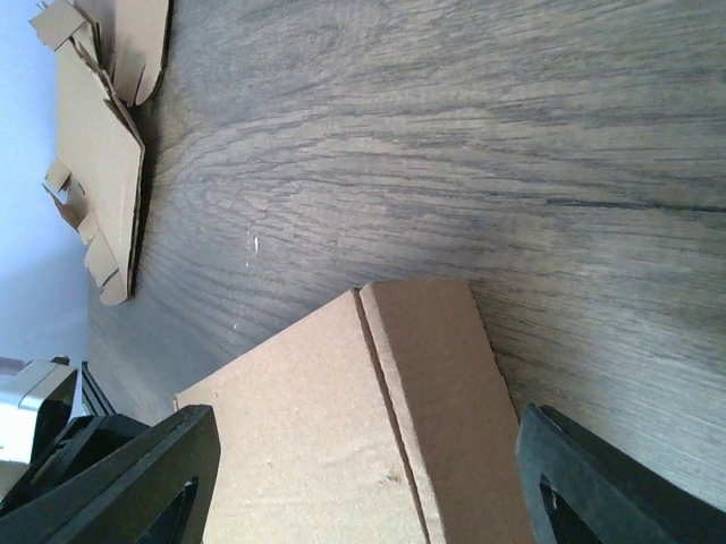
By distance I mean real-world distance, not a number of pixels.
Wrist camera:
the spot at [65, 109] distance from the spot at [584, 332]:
69.8 cm
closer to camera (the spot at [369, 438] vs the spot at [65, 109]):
the spot at [369, 438]
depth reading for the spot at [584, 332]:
13.3 cm
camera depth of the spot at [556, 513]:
8.3 cm
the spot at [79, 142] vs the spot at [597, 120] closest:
the spot at [597, 120]
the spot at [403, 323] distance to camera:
13.2 cm
